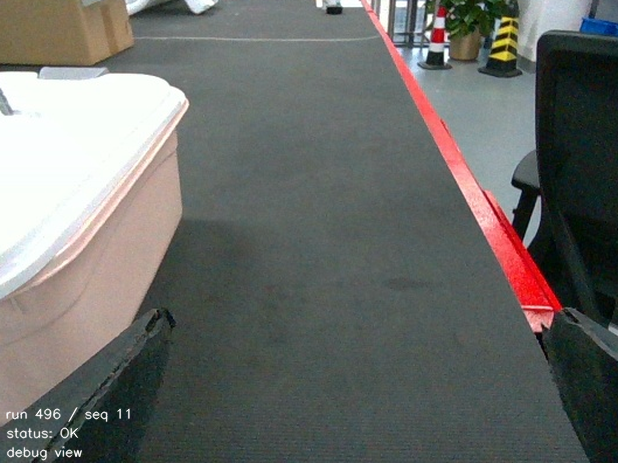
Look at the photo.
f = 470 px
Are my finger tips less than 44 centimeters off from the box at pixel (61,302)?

Yes

